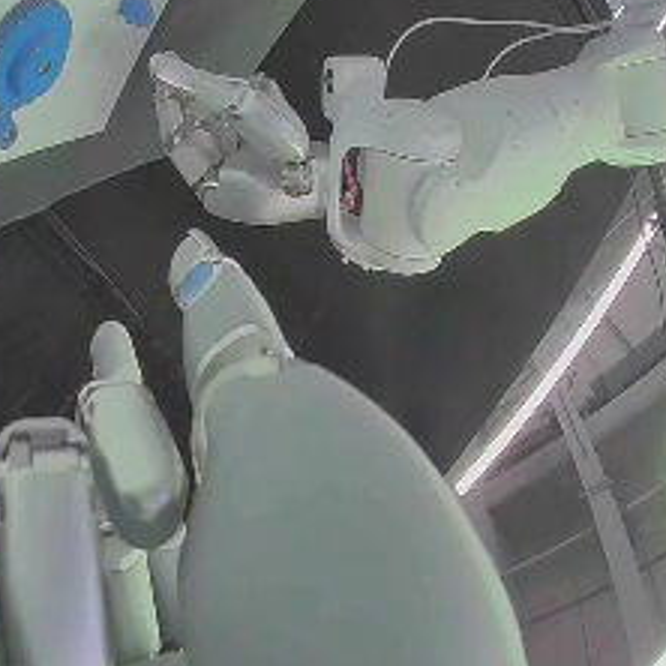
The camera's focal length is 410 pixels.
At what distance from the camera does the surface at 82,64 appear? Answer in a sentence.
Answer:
It's 0.8 feet away.
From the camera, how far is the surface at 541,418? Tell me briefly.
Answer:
Somewhere near 9.8 feet.
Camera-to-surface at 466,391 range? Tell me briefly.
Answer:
About 4.3 feet.
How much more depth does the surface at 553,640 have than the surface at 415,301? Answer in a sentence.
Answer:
It's 3.6 feet deeper.
